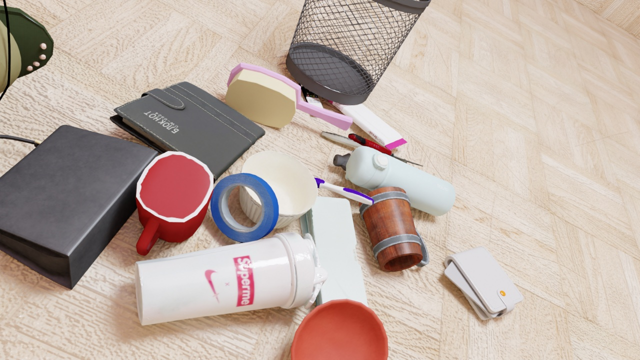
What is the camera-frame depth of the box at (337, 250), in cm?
65.2
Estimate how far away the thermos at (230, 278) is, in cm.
55.0
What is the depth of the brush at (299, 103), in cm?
79.3
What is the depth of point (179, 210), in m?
0.518
